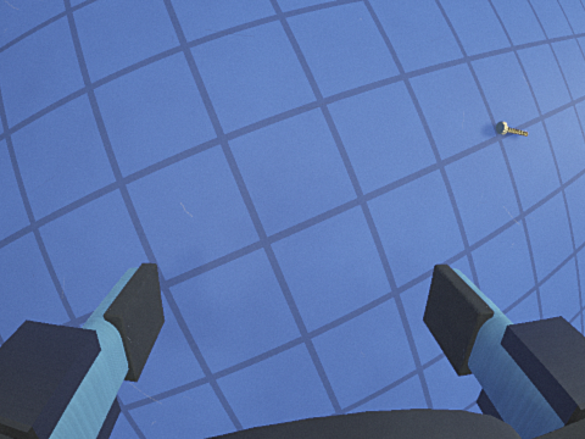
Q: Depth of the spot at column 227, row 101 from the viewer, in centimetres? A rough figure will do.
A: The spot at column 227, row 101 has a depth from the camera of 18 cm.
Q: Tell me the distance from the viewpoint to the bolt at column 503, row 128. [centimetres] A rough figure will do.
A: Relative to the camera, the bolt at column 503, row 128 sits at a depth of 21 cm.
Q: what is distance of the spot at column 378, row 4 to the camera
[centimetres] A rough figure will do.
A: The camera sees the spot at column 378, row 4 at a depth of 20 cm.
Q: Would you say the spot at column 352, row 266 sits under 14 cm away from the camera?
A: Nope.
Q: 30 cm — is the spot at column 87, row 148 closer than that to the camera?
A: Yep.
